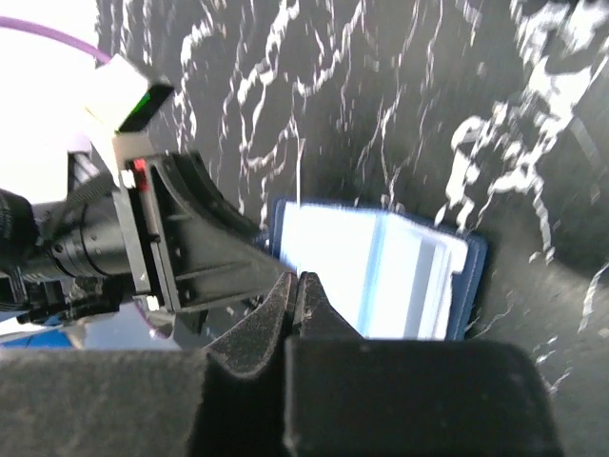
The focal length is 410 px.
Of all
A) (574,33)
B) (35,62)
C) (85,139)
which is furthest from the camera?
(85,139)

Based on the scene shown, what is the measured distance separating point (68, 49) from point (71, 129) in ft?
0.38

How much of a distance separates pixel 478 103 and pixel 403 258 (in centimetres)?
10.2

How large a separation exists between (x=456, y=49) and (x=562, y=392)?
0.20 metres

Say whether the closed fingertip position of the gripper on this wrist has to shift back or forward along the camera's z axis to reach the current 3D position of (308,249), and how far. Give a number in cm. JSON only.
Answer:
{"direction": "forward", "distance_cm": 13.5}

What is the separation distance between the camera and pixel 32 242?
0.869ft

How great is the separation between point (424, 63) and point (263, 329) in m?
0.22

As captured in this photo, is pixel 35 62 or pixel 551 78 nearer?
pixel 551 78

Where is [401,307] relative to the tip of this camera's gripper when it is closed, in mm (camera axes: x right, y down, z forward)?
(64, 31, 112)

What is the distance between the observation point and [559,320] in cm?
21.5

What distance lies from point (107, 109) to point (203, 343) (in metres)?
0.31

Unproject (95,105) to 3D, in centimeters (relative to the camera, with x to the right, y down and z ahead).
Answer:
(-12.8, -7.6, 25.8)

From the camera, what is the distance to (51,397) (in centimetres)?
3.2

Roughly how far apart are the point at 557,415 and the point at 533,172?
13.5 centimetres

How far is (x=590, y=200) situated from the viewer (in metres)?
0.20

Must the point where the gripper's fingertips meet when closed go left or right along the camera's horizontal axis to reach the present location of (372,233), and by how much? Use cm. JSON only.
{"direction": "right", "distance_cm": 4.8}

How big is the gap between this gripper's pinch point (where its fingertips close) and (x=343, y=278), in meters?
0.14

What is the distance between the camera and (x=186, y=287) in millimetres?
280

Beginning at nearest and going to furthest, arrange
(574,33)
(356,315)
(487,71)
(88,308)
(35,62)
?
1. (574,33)
2. (487,71)
3. (356,315)
4. (88,308)
5. (35,62)

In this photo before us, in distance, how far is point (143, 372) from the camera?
0.108 ft

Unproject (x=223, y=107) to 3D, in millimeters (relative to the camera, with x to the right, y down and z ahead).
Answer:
(-78, -116, 400)

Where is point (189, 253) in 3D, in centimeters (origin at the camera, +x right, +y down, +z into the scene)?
(-7.5, 1.7, 27.4)

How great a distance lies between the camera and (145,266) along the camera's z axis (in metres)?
0.26

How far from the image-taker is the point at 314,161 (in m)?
0.33

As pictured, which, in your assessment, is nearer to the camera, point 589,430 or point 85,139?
point 589,430

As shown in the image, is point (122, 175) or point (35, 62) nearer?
point (122, 175)

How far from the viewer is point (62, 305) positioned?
1.334 feet
